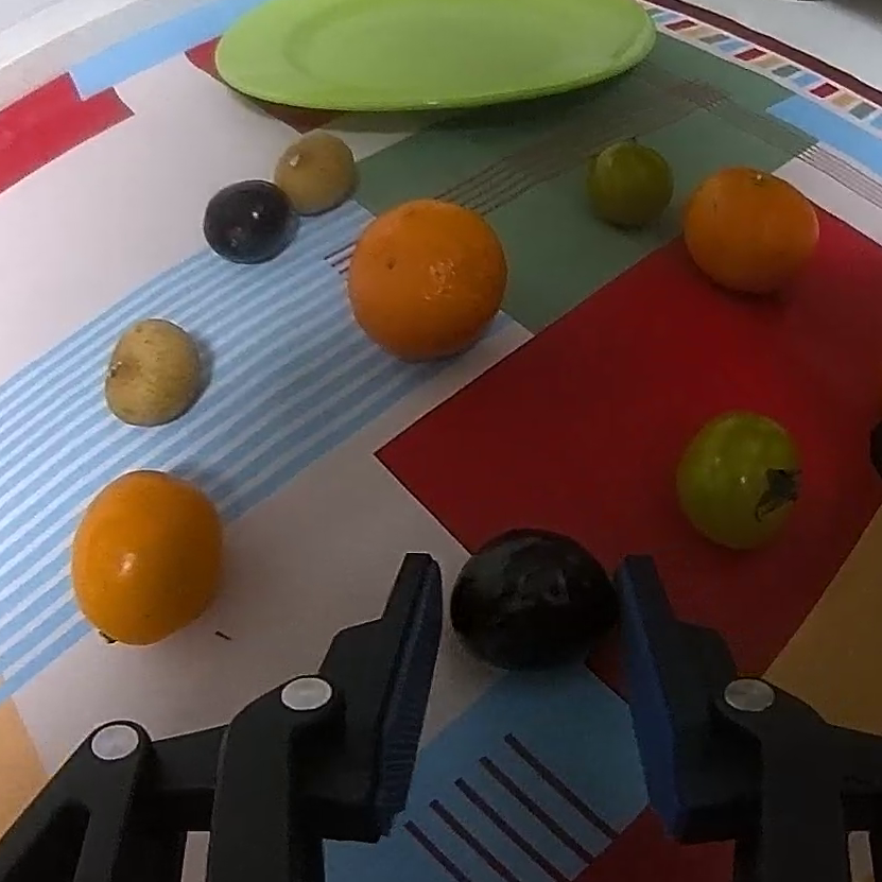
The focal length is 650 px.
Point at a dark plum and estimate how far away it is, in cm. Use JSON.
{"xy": [535, 614], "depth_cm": 11.1}
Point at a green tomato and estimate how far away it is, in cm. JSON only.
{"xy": [739, 479], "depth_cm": 12.8}
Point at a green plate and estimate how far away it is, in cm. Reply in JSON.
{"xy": [434, 33], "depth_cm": 30.3}
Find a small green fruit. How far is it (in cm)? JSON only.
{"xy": [627, 182], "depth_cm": 19.6}
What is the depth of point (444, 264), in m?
0.152
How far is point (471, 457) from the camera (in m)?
0.156
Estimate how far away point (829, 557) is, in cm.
14.3
